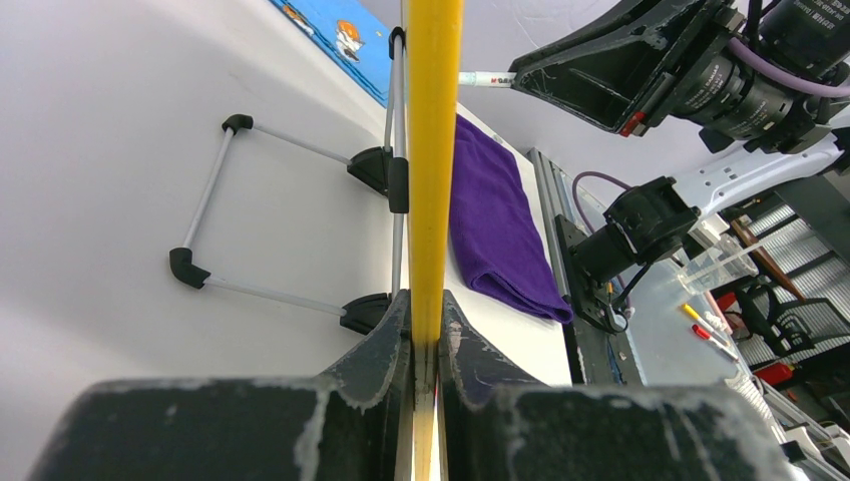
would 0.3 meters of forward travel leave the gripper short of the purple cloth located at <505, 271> no
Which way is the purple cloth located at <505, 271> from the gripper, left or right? right
